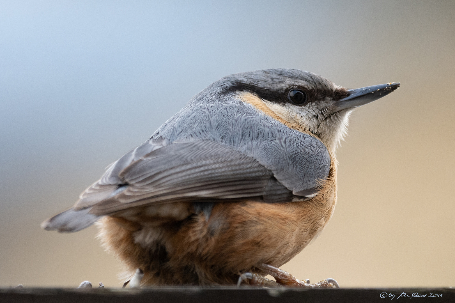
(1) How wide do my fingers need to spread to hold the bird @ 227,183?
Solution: about 5.9 cm
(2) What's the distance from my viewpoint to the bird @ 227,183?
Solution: about 18.2 cm
